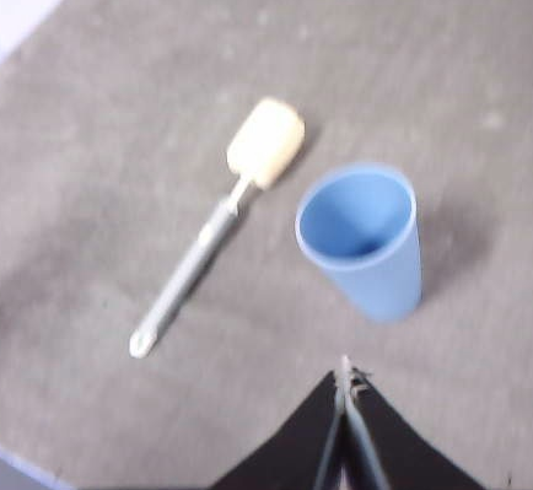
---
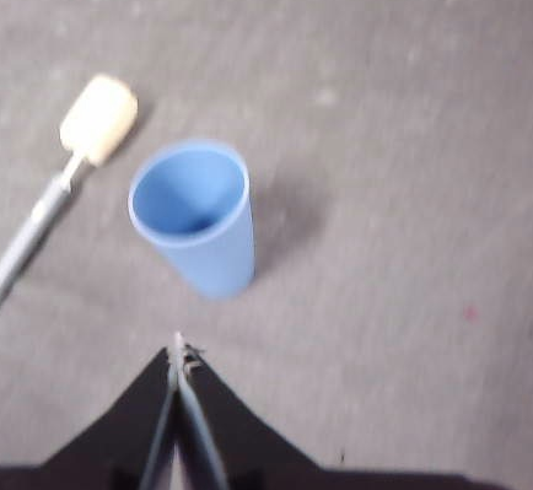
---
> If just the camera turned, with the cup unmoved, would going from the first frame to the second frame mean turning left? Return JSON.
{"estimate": "no"}
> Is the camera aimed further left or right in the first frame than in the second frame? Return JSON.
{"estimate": "left"}
